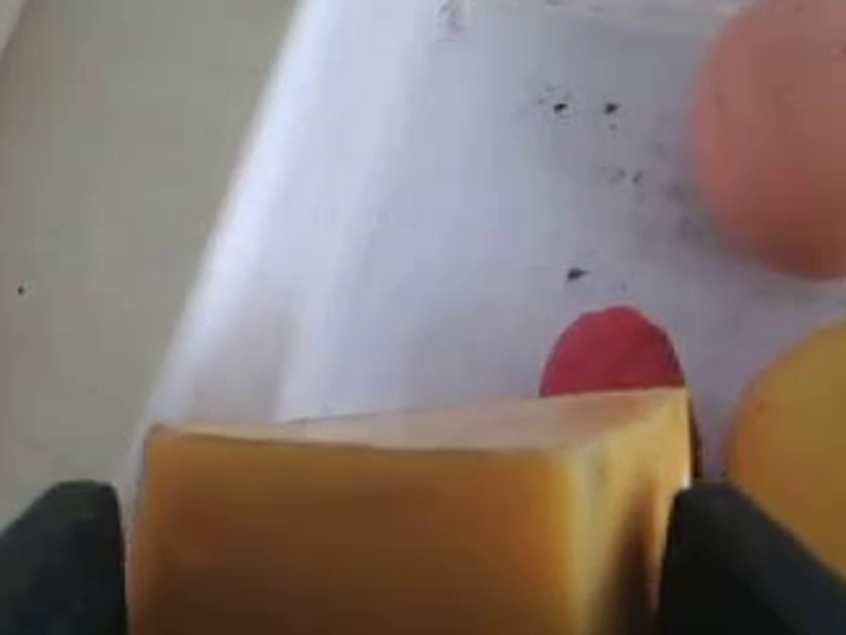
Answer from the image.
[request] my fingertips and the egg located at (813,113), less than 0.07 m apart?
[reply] No.
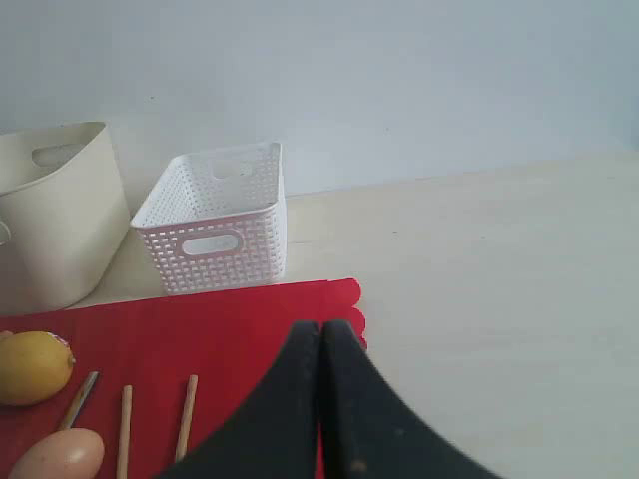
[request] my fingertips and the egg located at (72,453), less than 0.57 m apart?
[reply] Yes.
